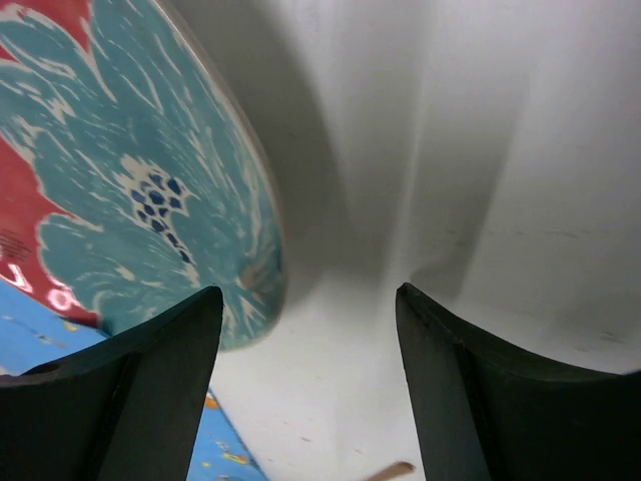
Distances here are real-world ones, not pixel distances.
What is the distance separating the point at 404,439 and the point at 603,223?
0.197m

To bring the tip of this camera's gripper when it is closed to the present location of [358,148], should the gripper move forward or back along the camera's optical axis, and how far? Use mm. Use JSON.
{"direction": "back", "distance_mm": 26}

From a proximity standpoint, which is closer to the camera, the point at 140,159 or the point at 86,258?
the point at 140,159

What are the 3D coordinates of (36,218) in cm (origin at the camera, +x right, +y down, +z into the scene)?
(-14.0, -1.2, 19.2)

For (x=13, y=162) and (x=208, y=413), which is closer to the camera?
(x=13, y=162)

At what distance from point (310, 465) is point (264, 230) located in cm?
30.7

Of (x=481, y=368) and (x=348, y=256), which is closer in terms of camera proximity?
(x=481, y=368)

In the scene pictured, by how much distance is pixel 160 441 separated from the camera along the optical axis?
92 millimetres

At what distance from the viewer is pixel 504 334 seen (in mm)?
157

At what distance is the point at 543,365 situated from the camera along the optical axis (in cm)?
7.5

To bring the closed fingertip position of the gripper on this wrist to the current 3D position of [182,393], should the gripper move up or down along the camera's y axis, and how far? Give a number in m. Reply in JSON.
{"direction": "down", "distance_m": 0.021}

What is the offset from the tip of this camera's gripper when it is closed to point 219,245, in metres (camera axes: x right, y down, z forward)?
(-0.035, -0.019, 0.006)

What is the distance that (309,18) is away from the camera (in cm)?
10.2

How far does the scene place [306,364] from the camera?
229 mm

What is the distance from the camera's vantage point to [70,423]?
0.197ft

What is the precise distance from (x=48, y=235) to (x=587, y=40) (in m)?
0.231

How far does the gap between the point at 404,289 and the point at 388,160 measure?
0.149 ft

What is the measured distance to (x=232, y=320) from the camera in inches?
7.04

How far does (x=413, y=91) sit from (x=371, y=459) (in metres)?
0.279

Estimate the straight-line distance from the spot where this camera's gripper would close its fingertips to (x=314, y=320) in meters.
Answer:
0.049

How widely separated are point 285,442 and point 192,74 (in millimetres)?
316

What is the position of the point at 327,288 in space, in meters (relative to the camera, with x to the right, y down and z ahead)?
(0.002, 0.020, 0.175)

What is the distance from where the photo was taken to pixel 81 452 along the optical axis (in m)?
0.064

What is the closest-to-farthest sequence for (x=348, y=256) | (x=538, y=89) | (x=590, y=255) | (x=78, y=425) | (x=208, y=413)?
1. (x=78, y=425)
2. (x=538, y=89)
3. (x=590, y=255)
4. (x=348, y=256)
5. (x=208, y=413)

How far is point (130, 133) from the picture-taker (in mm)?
133

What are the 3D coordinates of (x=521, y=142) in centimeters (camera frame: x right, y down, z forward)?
(5.3, -2.7, 10.5)

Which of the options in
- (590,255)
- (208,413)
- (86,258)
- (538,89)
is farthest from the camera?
(208,413)
